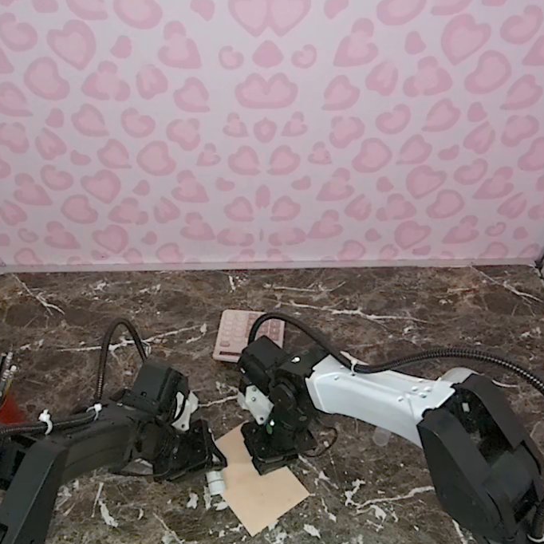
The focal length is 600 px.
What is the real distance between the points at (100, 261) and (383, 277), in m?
0.590
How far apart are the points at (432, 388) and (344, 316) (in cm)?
55.5
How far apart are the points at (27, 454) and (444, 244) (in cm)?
99.4
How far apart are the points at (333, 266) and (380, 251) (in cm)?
10.6
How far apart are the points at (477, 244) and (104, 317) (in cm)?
77.5
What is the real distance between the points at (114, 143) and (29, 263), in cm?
36.0
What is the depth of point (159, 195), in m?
1.142
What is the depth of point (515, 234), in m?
1.222
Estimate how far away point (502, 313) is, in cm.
115.7
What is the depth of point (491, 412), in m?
0.570
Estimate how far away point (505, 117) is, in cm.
102.5
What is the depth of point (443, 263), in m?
1.255
